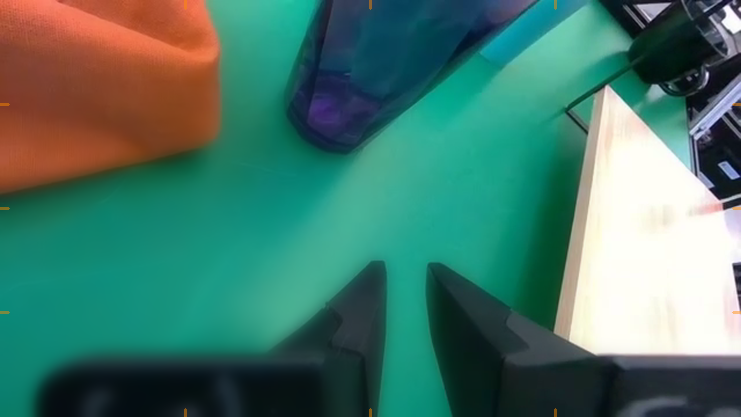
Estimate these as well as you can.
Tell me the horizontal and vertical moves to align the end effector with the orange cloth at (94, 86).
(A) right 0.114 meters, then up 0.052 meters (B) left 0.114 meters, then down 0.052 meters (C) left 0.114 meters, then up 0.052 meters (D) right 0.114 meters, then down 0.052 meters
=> (C) left 0.114 meters, then up 0.052 meters
